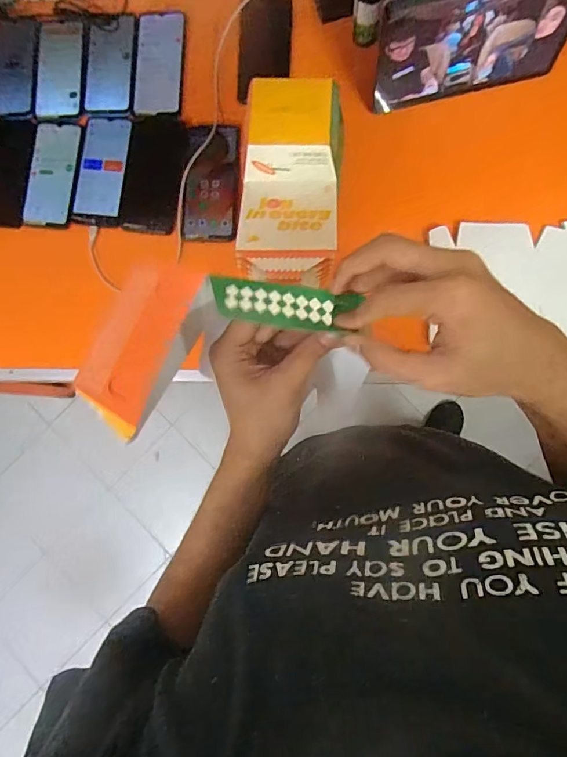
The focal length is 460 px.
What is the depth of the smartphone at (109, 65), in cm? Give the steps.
Opposite edges: (120, 16), (113, 115)
Actual size across the view ≈ 14.9 cm
Size in the image = √((120 − 113)² + (115 − 16)²) = 99 px
Distance from the camera = focal length × actual size / size in the image = 460 × 14.9 / 99 = 69.2 cm
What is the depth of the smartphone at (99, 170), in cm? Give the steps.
Opposite edges: (112, 119), (96, 222)
Actual size across the view ≈ 15.4 cm
Size in the image = √((112 − 96)² + (222 − 119)²) = 104 px
Distance from the camera = focal length × actual size / size in the image = 460 × 15.4 / 104 = 68.1 cm
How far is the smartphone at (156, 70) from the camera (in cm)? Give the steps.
Opposite edges: (162, 13), (156, 115)
Actual size across the view ≈ 15.2 cm
Size in the image = √((162 − 156)² + (115 − 13)²) = 102 px
Distance from the camera = focal length × actual size / size in the image = 460 × 15.2 / 102 = 68.5 cm
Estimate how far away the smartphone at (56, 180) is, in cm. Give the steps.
Opposite edges: (59, 125), (44, 226)
Actual size across the view ≈ 15.2 cm
Size in the image = √((59 − 44)² + (226 − 125)²) = 102 px
Distance from the camera = focal length × actual size / size in the image = 460 × 15.2 / 102 = 68.5 cm
